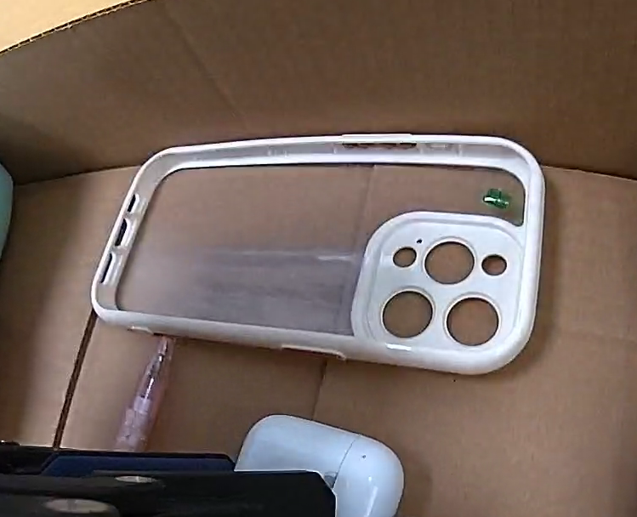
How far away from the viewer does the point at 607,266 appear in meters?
0.132

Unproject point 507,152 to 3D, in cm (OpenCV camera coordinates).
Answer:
(5.8, -3.5, 15.4)

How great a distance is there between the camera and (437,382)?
13.9 cm

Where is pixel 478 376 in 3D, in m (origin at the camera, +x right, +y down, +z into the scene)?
(0.044, 0.031, 0.135)

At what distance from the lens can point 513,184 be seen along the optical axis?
15.3 cm

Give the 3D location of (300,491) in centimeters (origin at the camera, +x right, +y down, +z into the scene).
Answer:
(-0.3, 4.4, 9.3)

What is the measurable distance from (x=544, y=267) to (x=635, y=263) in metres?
0.028

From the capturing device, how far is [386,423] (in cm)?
14.0

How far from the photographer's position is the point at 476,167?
16.2cm

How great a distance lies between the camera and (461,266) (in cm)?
15.0

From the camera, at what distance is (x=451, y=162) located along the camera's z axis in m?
0.167

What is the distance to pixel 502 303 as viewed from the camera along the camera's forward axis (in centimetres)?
13.8

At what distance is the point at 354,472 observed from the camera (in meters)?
0.109
